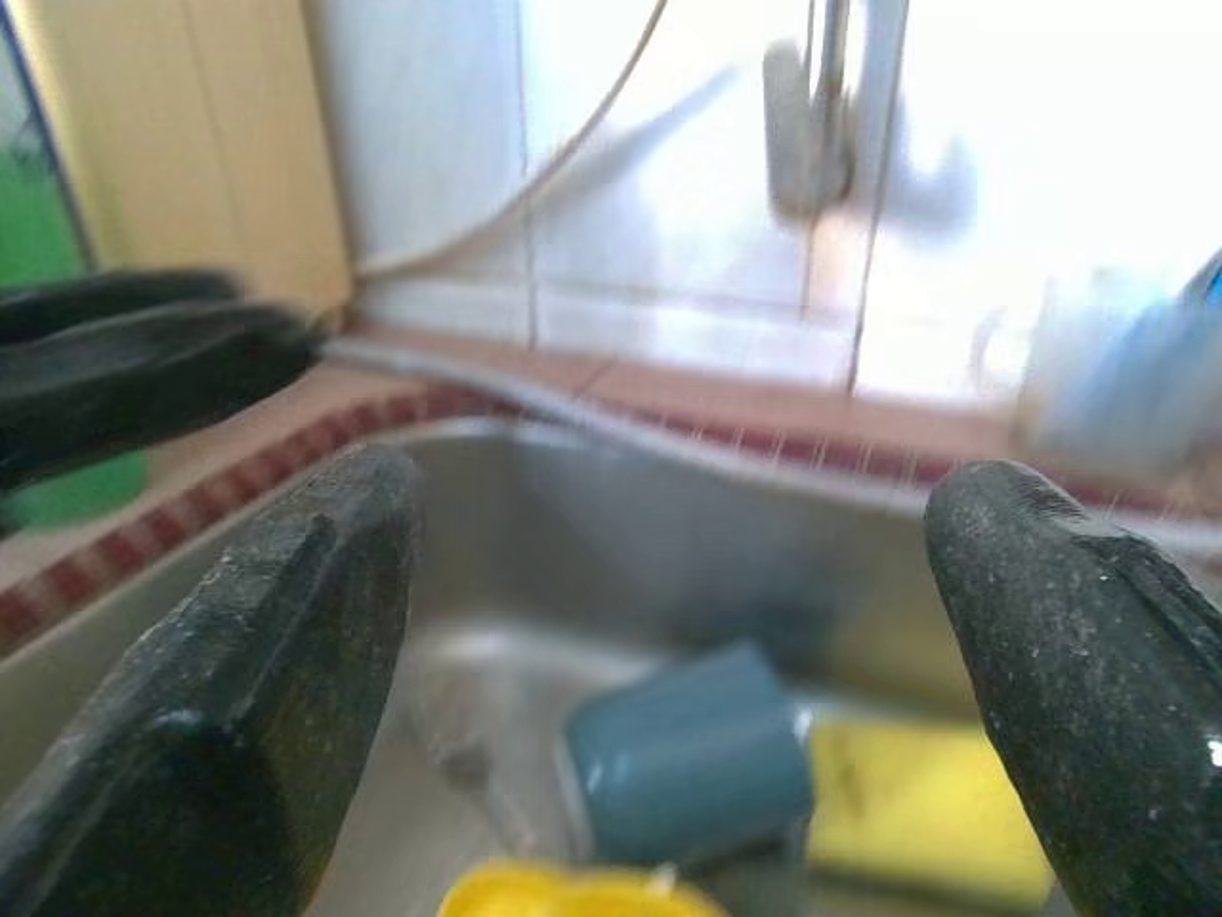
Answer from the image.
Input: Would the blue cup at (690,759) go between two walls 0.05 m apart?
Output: No
